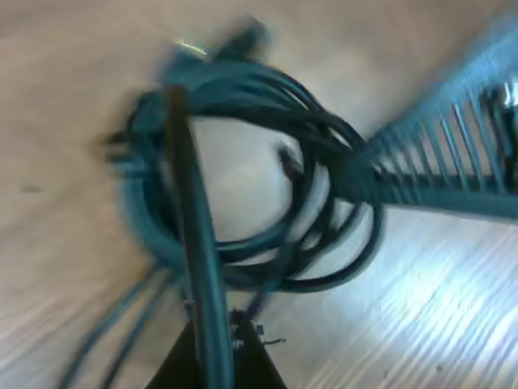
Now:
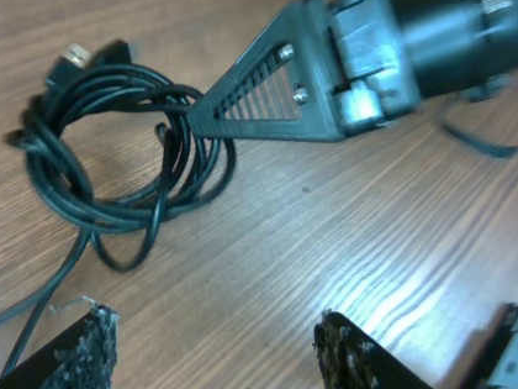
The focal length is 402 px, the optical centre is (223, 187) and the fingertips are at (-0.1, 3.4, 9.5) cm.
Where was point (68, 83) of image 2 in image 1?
[191, 84]
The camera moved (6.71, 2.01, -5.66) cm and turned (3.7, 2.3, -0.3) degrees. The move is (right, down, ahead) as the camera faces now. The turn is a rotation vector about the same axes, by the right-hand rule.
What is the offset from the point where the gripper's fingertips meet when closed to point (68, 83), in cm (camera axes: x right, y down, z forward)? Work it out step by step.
Match in image 1: (191, 84)
Lens distortion: small
With the camera's turn undone = (191, 84) rotated by (-3.7, -2.3, 0.3) degrees = (176, 111)
Shift in x = 176 - 68 = 108 px
Pixels from centre = 176 - 223 = -47 px
Depth = (focal length * move right - pixels from centre * move ahead) / shift = (402 * 6.71 - (-47) * (-5.66)) / 108 = (2697.42 - 266.02) / 108 = 2431.4 / 108 = 22.5 cm
Right of the camera = (x - centre x) * depth / focal length = (68 - 223) * 22.5 / 402 = -8.7 cm
Down from the camera = (y - centre y) * depth / focal length = (83 - 187) * 22.5 / 402 = -5.8 cm
Offset = (right, down, depth) - fingertips = (-8.7, -5.8, 22.5) - (-0.1, 3.4, 9.5) = (-8.6, -9.2, 13.0) cm
Is that point where the fingertips would close? no
